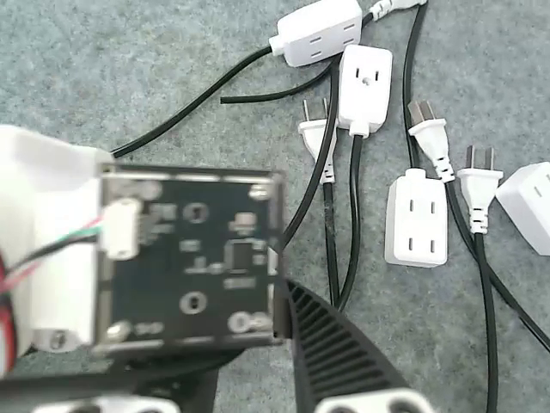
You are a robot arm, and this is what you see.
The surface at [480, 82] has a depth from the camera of 27.2 cm.
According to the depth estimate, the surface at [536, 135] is 26.1 cm from the camera.
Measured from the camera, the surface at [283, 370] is 22.2 cm away.
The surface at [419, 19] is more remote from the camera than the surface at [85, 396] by 21.0 cm.
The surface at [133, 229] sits 8.8 cm from the camera.
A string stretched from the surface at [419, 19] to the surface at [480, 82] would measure 6.2 cm.
